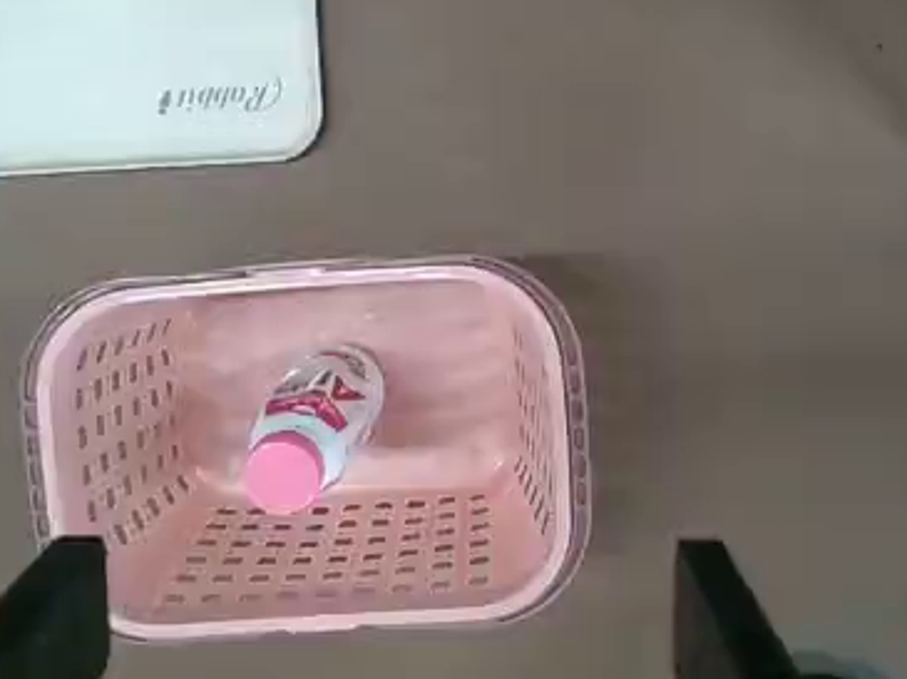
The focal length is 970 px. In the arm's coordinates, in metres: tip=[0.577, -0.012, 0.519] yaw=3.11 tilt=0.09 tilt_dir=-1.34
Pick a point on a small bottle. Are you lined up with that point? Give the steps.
Small bottle: at (321, 414)
Going straight down, the gripper lands at: (467, 281)
Gap right in the picture ≈ -0.074 m
Gap up in the picture ≈ -0.056 m
Picture right, in the arm's axes = (cos(yaw), sin(yaw)) = (cos(3.11), sin(3.11)) = (-1.000, 0.032)
Picture up, in the arm's axes = (-sin(yaw), cos(yaw)) = (-0.032, -1.000)
Move = gap right × picture right + gap up × picture up = -0.074 × (-1.000, 0.032) + (-0.056) × (-0.032, -1.000) = (0.076, 0.054) m
Goal = tip + move = (0.577, -0.012) + (0.076, 0.054) = (0.653, 0.042) m
Length of the move = √(0.076² + 0.054²) = 0.093 m
Lined up (within 0.02 m)? 0.093 ≥ 0.02, so no
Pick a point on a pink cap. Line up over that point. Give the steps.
Pink cap: at (282, 476)
Going straight down, the gripper lands at: (467, 281)
Gap right in the picture ≈ -0.087 m
Gap up in the picture ≈ -0.079 m
Picture right, in the arm's axes = (cos(yaw), sin(yaw)) = (cos(3.11), sin(3.11)) = (-1.000, 0.032)
Picture up, in the arm's axes = (-sin(yaw), cos(yaw)) = (-0.032, -1.000)
Move = gap right × picture right + gap up × picture up = -0.087 × (-1.000, 0.032) + (-0.079) × (-0.032, -1.000) = (0.090, 0.076) m
Goal = tip + move = (0.577, -0.012) + (0.090, 0.076) = (0.667, 0.064) m
Length of the move = √(0.090² + 0.076²) = 0.118 m
Lined up before moving (within 0.02 m)? 0.118 ≥ 0.02, so no
